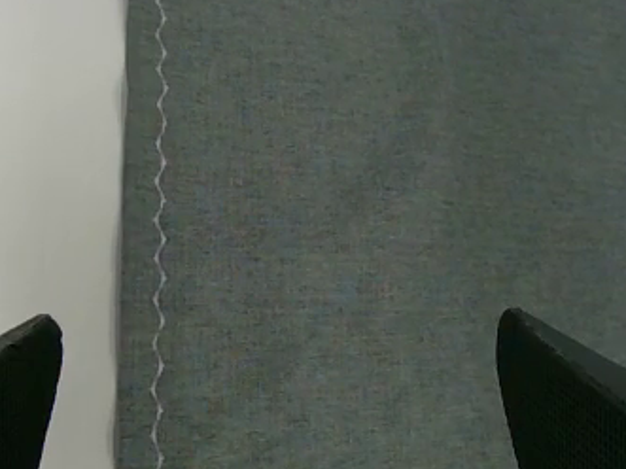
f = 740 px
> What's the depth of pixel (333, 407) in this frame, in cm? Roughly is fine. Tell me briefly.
Roughly 41 cm from the viewpoint.
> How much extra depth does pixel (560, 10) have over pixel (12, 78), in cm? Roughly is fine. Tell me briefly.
Roughly 20 cm farther from the camera.
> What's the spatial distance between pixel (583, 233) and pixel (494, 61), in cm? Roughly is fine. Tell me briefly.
roughly 14 cm
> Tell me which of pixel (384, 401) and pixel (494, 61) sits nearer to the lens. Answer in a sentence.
Pixel (384, 401) is closest.
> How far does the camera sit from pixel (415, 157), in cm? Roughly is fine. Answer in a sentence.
The camera is 48 cm from pixel (415, 157).
